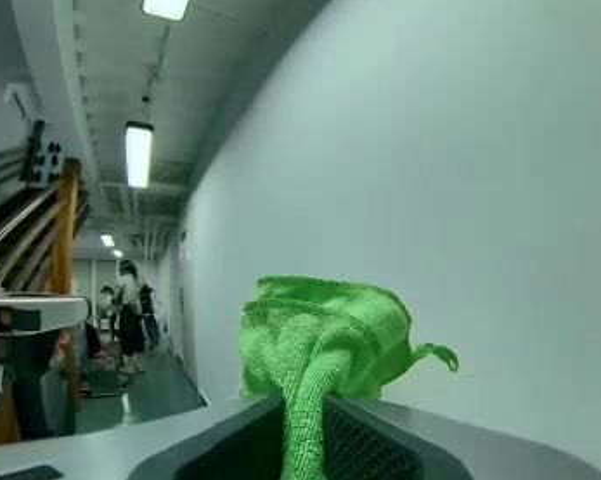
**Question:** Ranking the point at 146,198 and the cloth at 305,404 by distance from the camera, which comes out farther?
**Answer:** The point at 146,198

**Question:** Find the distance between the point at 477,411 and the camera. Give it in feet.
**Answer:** About 1.1 feet

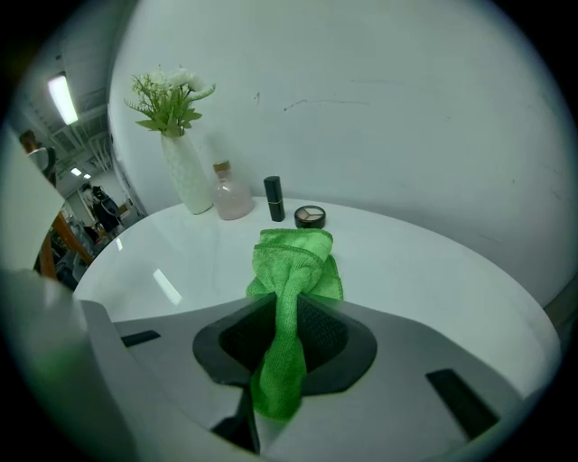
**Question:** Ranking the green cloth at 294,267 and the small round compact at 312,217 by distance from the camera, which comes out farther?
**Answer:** The small round compact

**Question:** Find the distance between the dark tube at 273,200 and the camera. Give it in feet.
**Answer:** About 0.7 feet

